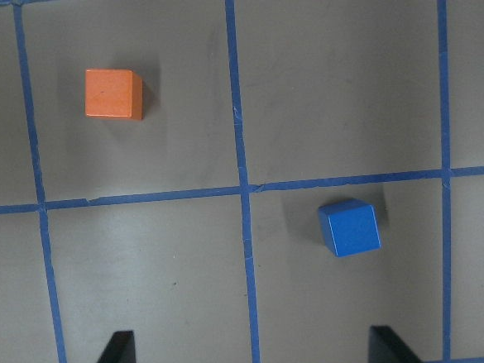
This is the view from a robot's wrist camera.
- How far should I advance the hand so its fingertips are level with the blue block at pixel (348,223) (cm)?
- ~25.2 centimeters.
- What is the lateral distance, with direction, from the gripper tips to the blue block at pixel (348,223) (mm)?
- Right 124 millimeters.
